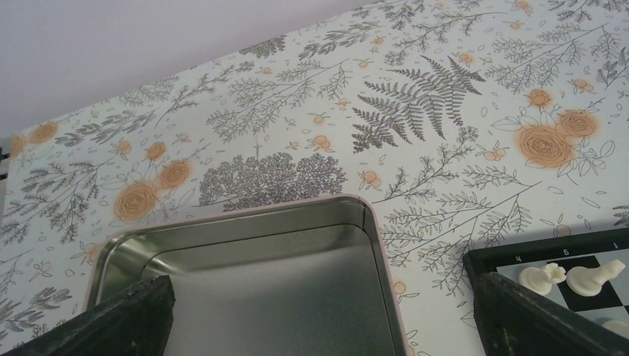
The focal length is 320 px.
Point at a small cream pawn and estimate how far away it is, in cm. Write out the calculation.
Pixel: (586, 281)
Opposite edges: (595, 267), (599, 292)
Size in pixels = √((599 − 595)² + (292 − 267)²) = 25 px
Real size ≈ 1.6 cm
Depth = focal length × real size / size in pixels = 320 × 1.6 / 25 = 20.5 cm
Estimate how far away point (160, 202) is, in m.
0.286
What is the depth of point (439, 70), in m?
0.331
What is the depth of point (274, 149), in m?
0.302
